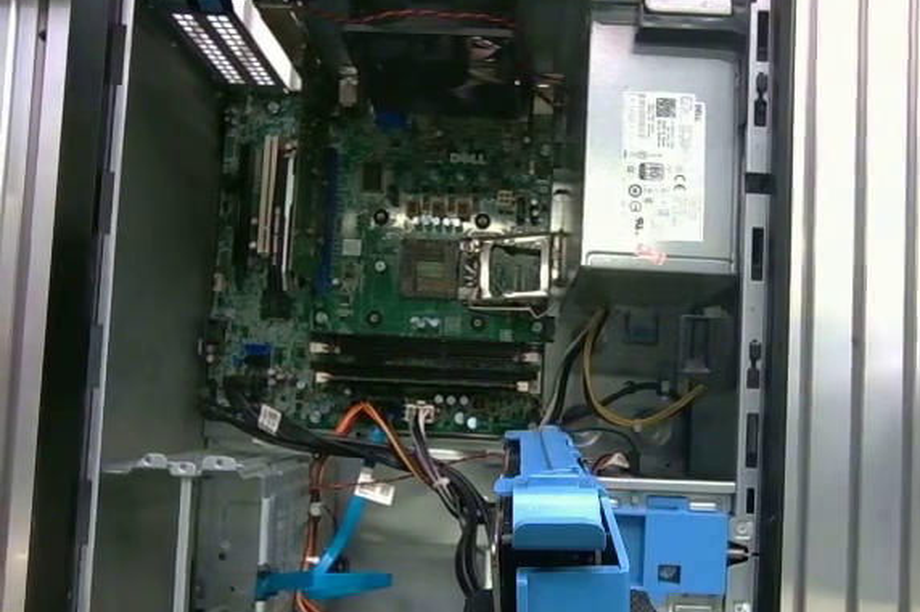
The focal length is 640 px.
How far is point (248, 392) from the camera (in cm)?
45.1
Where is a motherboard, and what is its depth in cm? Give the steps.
Pixel: (388, 262)
Edges: (218, 254), (553, 280)
Apparent size = √((553 − 218)² + (280 − 254)²) = 336 px
True size ≈ 24.4 cm
Distance = focal length × true size / apparent size = 640 × 24.4 / 336 = 46.5 cm
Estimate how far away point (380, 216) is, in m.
0.464
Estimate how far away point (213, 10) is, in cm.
34.7
